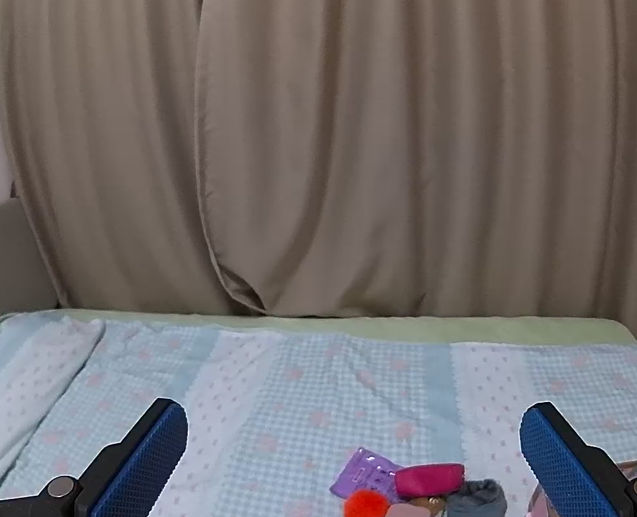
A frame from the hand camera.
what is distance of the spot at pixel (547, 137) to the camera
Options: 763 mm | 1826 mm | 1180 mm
763 mm
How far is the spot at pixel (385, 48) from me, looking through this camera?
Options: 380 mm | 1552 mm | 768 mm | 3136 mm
768 mm
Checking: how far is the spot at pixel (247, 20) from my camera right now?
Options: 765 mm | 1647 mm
765 mm
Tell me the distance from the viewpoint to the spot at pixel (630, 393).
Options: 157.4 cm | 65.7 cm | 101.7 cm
65.7 cm
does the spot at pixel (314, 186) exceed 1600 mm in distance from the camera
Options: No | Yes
No
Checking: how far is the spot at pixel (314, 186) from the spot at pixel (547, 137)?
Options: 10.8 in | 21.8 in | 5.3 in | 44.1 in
21.8 in
